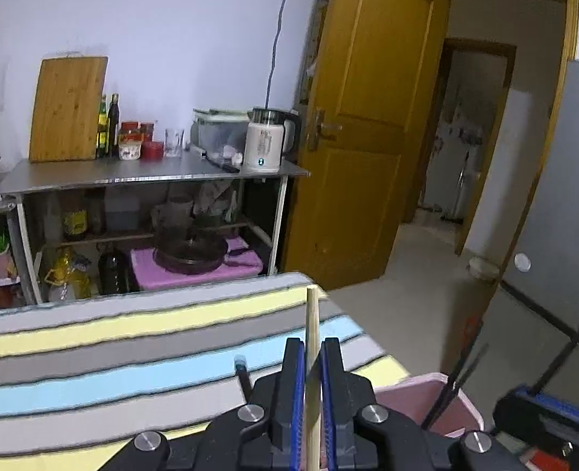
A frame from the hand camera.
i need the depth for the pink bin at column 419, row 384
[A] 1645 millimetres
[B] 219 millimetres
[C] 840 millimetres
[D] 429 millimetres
[B] 219 millimetres
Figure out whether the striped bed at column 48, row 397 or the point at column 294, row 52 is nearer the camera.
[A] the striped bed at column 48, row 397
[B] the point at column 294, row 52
[A] the striped bed at column 48, row 397
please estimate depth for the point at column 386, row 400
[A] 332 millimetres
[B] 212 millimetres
[B] 212 millimetres
